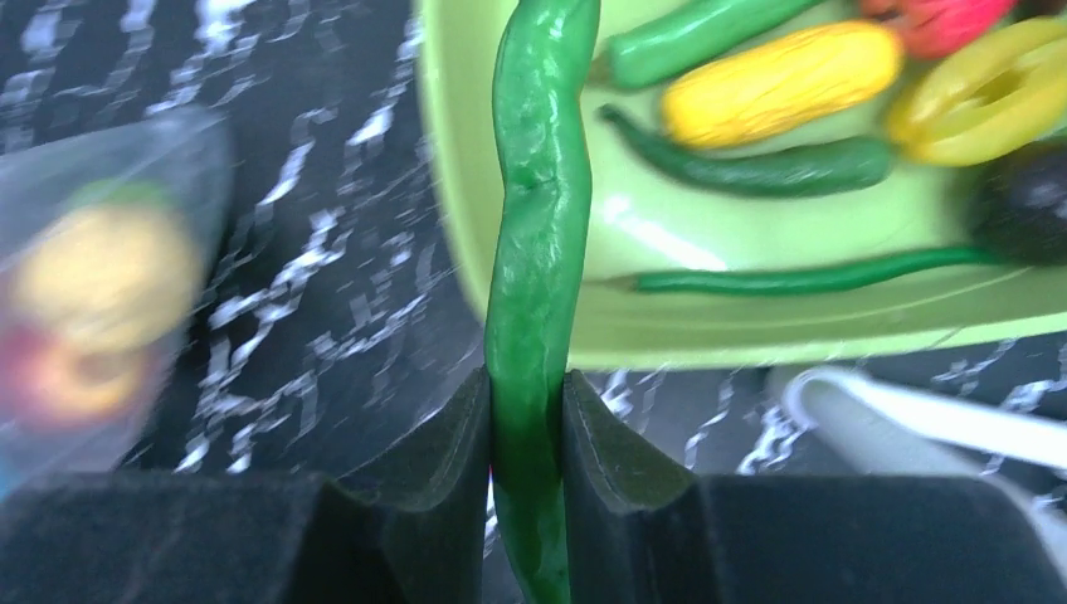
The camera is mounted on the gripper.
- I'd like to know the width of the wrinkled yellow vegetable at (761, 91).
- 4.6cm
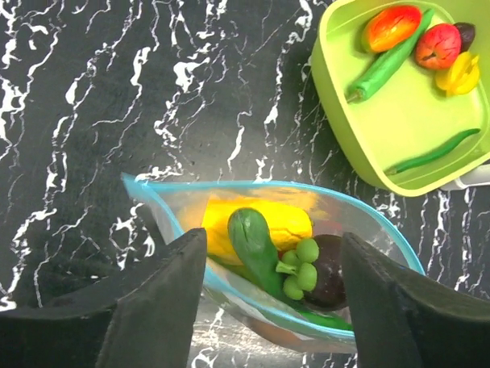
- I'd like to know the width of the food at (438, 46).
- 6.4cm
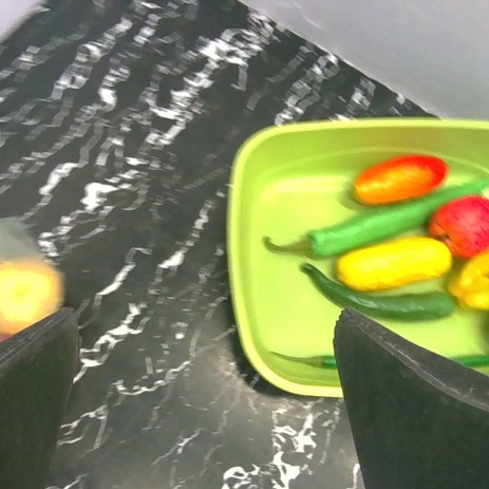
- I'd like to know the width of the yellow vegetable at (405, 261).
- 4.6cm
